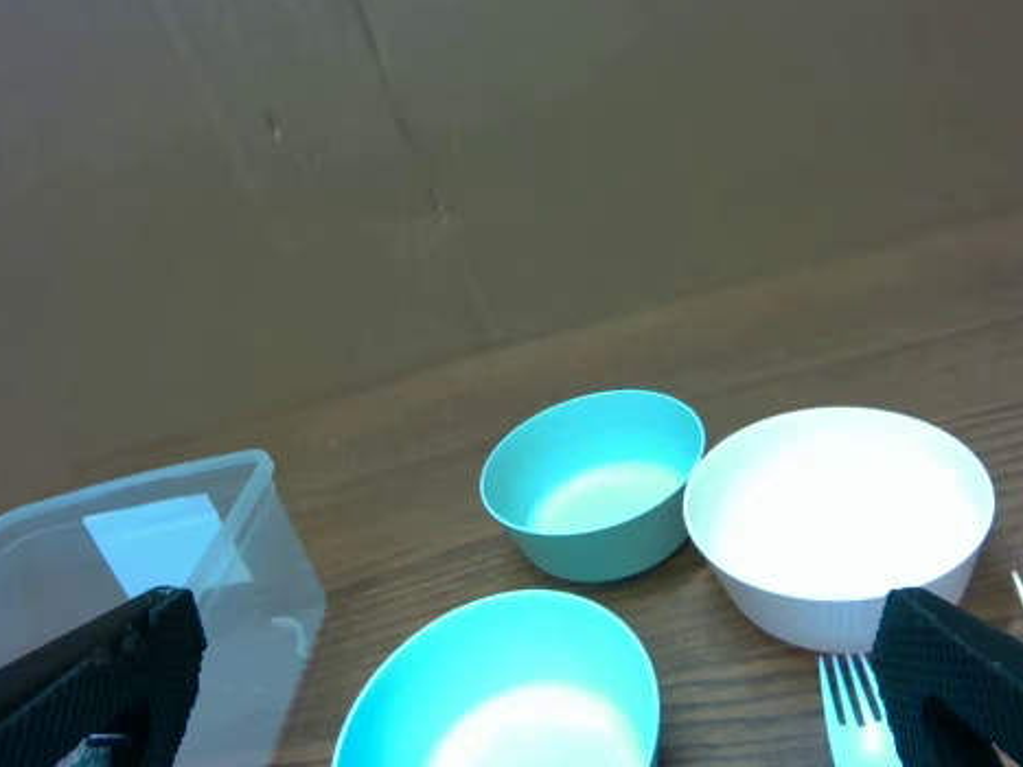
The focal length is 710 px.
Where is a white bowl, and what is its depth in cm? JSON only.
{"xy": [837, 496], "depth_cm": 33.3}
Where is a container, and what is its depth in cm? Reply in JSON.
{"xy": [180, 524], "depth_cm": 39.2}
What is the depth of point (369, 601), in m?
0.395
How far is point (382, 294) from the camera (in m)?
0.618
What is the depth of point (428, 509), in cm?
45.7
